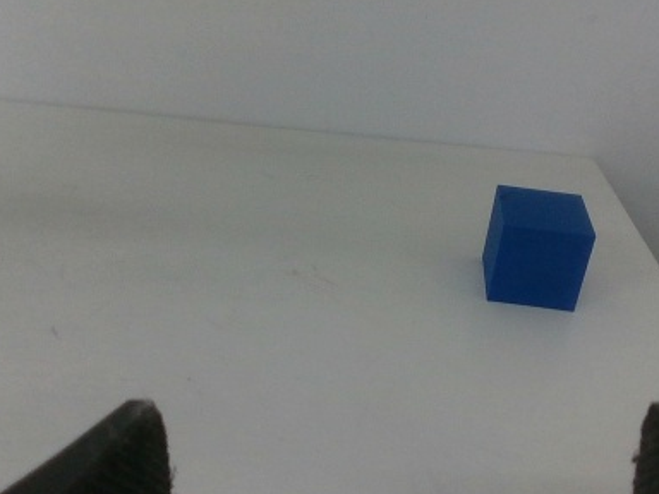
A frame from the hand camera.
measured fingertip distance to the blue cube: 13 inches
